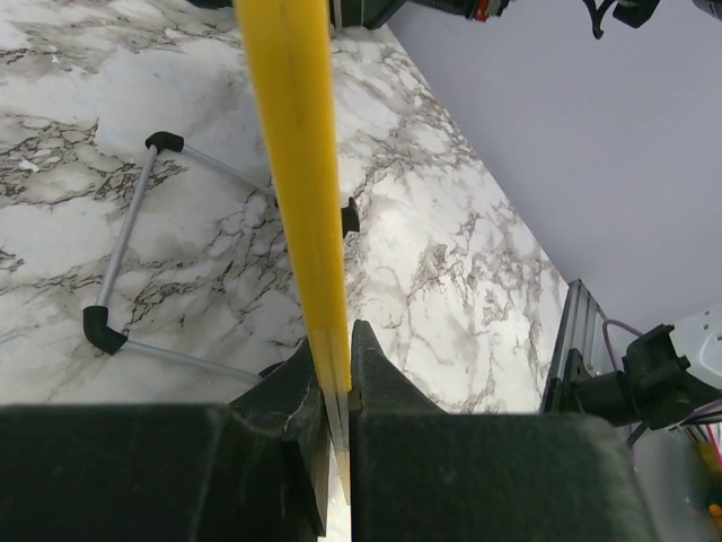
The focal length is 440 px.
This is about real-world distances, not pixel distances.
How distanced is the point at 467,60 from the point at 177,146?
0.576 meters

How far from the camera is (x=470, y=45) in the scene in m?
0.709

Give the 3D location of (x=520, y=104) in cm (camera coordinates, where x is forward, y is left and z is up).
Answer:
(71.2, -25.4, 27.9)

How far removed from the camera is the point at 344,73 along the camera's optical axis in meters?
0.538

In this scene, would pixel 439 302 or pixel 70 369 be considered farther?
pixel 439 302

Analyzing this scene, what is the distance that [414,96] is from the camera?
26.29 inches

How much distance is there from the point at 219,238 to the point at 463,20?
2.013 ft

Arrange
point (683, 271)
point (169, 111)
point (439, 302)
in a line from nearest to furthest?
point (169, 111), point (439, 302), point (683, 271)

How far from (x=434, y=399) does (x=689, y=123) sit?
1.895 ft

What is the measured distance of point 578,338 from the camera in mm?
675

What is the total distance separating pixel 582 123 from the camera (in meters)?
0.685

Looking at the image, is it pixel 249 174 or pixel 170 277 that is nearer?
pixel 170 277

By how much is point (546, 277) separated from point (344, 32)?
475mm

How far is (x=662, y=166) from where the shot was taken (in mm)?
662

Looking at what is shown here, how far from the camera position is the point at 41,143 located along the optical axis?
239mm

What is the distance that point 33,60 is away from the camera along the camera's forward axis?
25.8 centimetres

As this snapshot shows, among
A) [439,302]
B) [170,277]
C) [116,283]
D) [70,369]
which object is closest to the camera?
[70,369]

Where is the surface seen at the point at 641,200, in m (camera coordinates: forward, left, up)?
(0.694, -0.440, 0.120)

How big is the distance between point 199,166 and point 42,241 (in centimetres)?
11.8

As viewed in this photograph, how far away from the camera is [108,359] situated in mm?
214

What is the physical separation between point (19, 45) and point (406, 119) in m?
0.442

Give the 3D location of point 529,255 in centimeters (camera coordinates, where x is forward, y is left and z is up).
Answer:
(69.7, -26.2, 3.3)

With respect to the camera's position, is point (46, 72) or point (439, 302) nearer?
point (46, 72)
